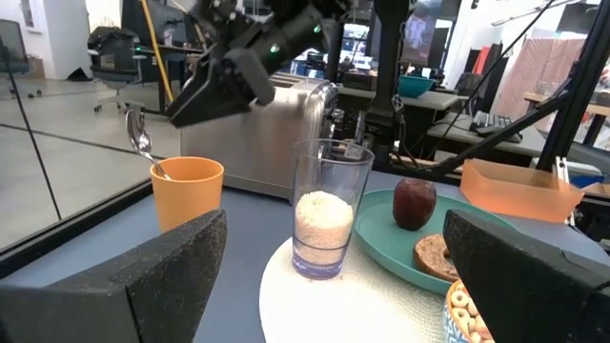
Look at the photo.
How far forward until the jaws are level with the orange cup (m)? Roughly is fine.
0.21 m
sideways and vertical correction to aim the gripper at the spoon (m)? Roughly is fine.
0.20 m left, 0.00 m up
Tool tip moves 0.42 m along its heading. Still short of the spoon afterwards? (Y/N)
N
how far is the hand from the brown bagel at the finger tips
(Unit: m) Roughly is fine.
0.33 m
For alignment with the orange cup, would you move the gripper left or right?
left
